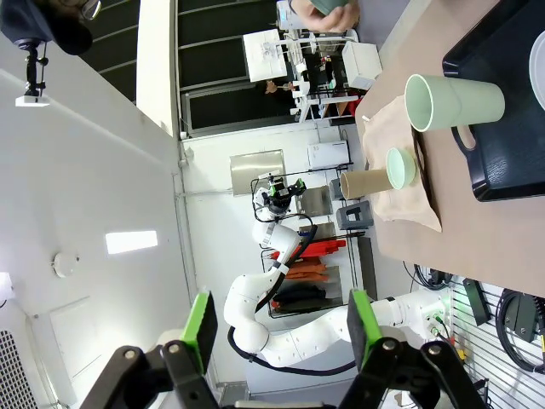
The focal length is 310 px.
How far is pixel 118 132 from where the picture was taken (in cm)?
243.5

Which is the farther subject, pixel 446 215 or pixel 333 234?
pixel 333 234

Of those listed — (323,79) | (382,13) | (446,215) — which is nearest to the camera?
(446,215)

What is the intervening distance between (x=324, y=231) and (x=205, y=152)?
2.139 metres

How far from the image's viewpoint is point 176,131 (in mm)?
4059

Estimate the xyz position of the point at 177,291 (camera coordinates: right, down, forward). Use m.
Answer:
(-1.200, 0.970, 3.536)

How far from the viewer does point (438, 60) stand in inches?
21.31

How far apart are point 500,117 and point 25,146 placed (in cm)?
197.2

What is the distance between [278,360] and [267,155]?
3.756 metres

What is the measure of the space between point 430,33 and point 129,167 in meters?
2.729

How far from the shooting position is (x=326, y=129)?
443.9 cm

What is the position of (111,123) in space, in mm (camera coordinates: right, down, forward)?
(-1404, -744, 2296)

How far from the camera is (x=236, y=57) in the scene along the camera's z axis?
165.84 inches

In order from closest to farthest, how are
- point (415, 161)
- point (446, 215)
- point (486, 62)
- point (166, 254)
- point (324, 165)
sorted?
point (486, 62) → point (446, 215) → point (415, 161) → point (166, 254) → point (324, 165)

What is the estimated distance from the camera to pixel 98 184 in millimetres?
2087

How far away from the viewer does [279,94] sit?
4.385m

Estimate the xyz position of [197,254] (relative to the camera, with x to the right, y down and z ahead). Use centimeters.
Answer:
(-117.1, 63.4, 447.9)

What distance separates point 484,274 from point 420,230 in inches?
11.80

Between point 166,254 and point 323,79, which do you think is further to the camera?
point 166,254

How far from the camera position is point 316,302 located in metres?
4.396

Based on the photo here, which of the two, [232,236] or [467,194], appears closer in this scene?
[467,194]

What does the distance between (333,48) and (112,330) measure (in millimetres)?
3384

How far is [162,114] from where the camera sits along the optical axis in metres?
3.820
